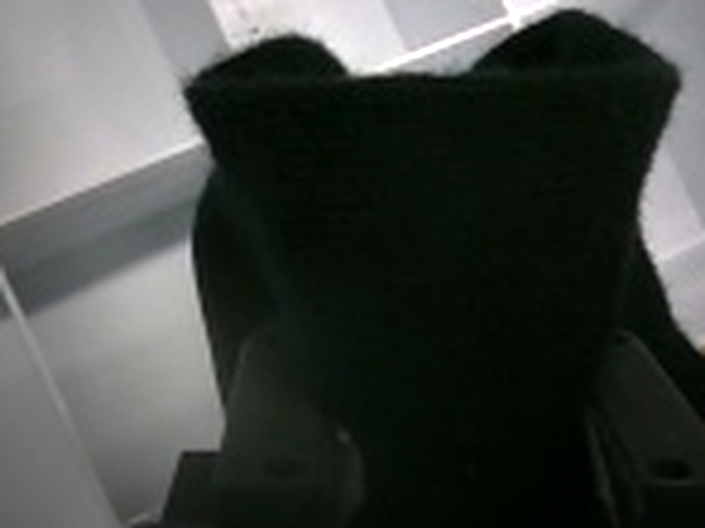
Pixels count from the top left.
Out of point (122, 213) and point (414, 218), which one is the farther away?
point (122, 213)

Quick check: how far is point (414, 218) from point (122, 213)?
about 17.0 cm

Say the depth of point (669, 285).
about 28.6 cm

